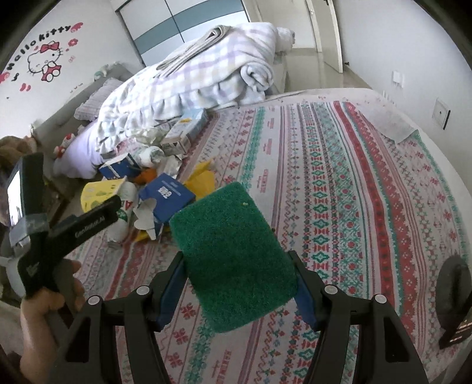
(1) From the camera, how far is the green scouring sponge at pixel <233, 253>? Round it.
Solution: 0.10m
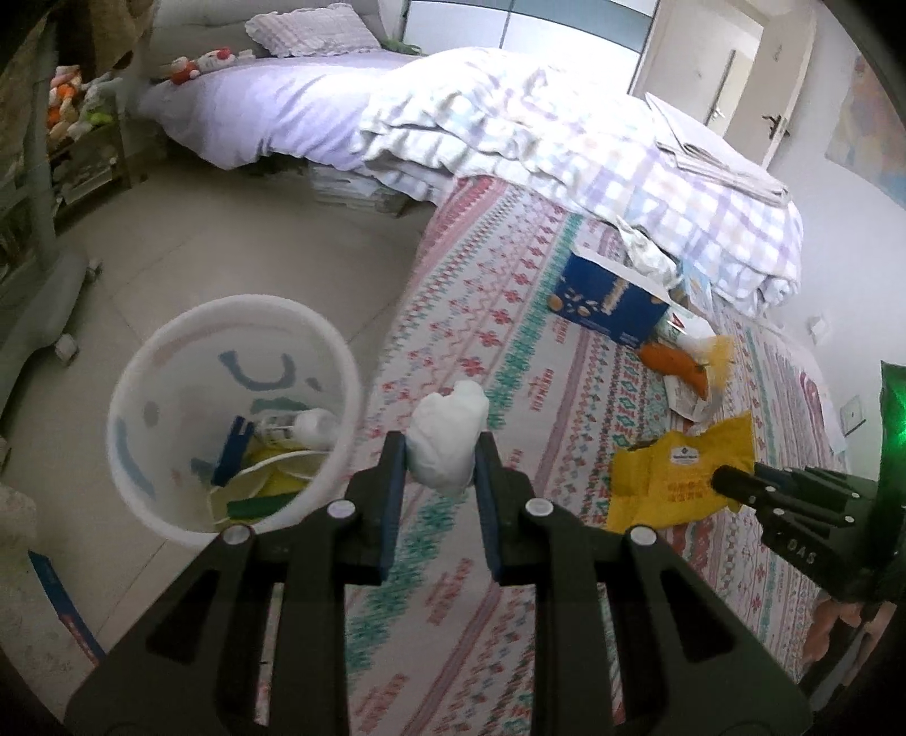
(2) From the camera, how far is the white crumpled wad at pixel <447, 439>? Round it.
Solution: 0.11m
